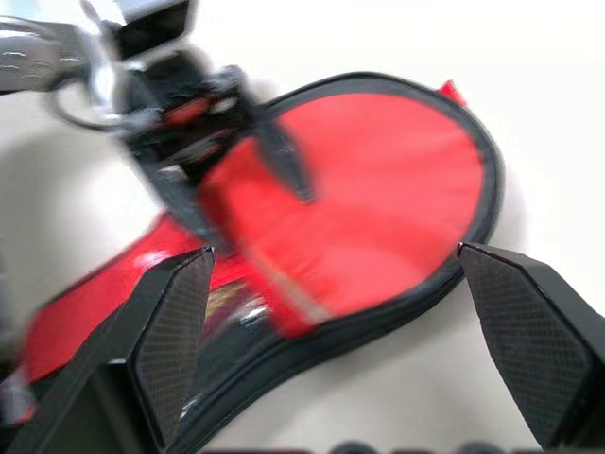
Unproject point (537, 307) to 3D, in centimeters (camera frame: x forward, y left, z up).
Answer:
(6.9, -4.5, -1.5)

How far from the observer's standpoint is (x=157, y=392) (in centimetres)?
6.5

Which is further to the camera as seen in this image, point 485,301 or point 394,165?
point 394,165

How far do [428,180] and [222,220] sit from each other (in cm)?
11.1

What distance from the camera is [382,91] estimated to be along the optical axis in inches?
9.01

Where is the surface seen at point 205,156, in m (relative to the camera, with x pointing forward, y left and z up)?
(0.229, 0.056, 0.043)

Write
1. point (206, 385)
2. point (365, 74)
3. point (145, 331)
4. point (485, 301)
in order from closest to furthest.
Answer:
point (145, 331), point (485, 301), point (206, 385), point (365, 74)

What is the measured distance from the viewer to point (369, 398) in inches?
6.92

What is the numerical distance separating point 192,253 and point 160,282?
21mm

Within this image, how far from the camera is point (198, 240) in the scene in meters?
0.191

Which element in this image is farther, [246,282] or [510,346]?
[246,282]

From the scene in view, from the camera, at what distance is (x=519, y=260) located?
0.258 feet

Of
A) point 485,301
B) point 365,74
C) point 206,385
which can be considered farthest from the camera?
point 365,74

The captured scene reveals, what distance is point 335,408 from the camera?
0.177m

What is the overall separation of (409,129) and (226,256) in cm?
12.4

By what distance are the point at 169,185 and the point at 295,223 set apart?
6.9cm

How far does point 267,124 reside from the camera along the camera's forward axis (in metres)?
0.215

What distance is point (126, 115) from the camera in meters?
0.205

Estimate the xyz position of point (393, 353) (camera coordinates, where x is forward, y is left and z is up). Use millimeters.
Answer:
(185, -48, -63)

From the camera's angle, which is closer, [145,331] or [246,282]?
[145,331]

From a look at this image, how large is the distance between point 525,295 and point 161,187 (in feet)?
0.572

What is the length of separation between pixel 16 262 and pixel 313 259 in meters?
0.201

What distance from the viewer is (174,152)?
0.213 metres
